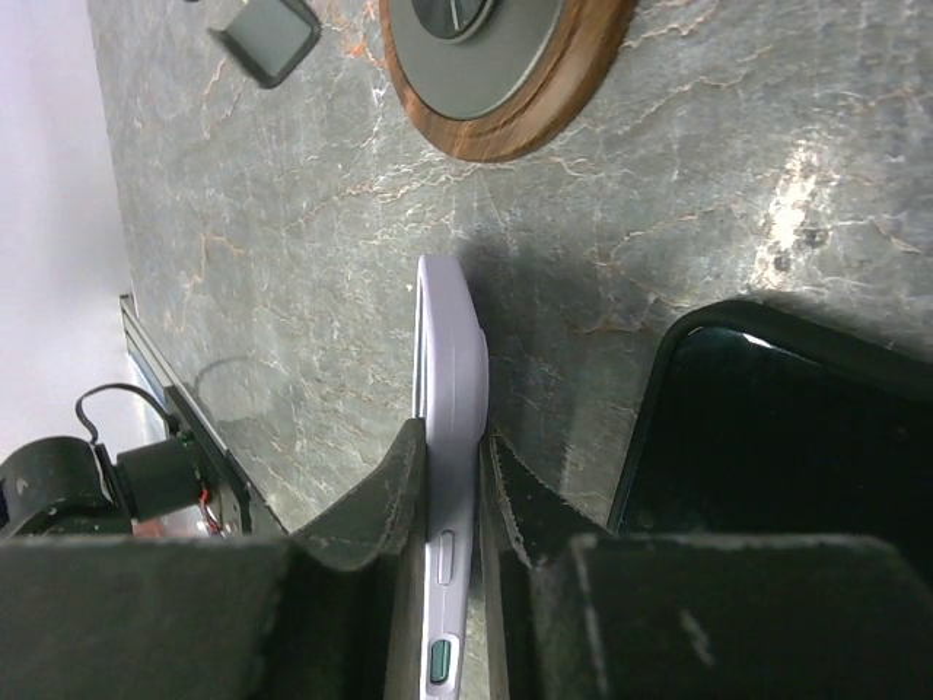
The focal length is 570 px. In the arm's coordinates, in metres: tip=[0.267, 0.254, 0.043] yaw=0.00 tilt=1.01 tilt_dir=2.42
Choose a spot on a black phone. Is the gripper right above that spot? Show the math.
Black phone: at (782, 423)
Spot straight below the gripper: (542, 401)
Gap right in the picture ~ 0.070 m
Gap up in the picture ~ 0.018 m (measured in the arm's xy plane; from this camera angle, the point appears below the landing spot)
Picture right, in the arm's axes = (cos(yaw), sin(yaw)) = (cos(0.00), sin(0.00)) = (1.000, 0.000)
Picture up, in the arm's axes = (-sin(yaw), cos(yaw)) = (0.000, 1.000)
Move = gap right * picture right + gap up * picture up = 0.070 * (1.000, 0.000) + 0.018 * (0.000, 1.000) = (0.070, 0.018) m
Goal = tip + move = (0.267, 0.254) + (0.070, 0.018) = (0.337, 0.272) m
Length of the move = sqrt(0.070**2 + 0.018**2) = 0.072 m
Lined up (within 0.02 m)? 0.072 >= 0.02, so no
